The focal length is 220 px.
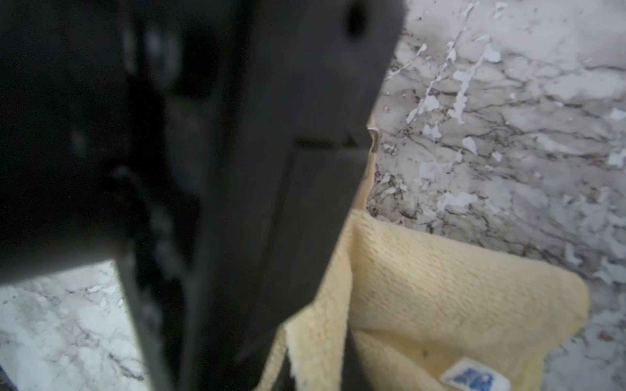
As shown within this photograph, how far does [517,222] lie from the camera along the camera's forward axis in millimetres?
106

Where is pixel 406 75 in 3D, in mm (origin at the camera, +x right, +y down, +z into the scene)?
(54, -64, 126)

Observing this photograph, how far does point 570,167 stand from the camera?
10.5 cm

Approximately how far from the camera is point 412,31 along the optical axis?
128 mm

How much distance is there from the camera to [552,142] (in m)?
0.11

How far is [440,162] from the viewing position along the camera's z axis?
116mm

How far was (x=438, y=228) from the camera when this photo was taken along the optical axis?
11.3 centimetres

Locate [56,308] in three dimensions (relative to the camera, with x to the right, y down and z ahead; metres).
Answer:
(-0.176, 0.073, 0.151)

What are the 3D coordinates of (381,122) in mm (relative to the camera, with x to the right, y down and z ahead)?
(39, -38, 125)

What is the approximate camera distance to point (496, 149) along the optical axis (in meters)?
0.11

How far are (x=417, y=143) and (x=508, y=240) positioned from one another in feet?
0.20

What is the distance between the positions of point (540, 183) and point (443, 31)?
3.59 inches

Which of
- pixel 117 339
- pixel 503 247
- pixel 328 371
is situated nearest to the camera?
pixel 328 371

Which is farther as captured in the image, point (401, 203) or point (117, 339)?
point (117, 339)

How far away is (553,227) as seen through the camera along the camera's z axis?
0.340ft

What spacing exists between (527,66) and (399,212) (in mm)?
97

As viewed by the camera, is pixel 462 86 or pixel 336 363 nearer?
pixel 336 363

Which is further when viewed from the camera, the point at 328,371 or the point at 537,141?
the point at 537,141

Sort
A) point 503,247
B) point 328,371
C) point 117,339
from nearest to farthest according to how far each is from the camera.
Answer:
point 328,371
point 503,247
point 117,339

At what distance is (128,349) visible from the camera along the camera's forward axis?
0.14 metres

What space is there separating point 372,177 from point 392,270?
48 millimetres

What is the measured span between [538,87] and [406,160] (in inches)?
2.89
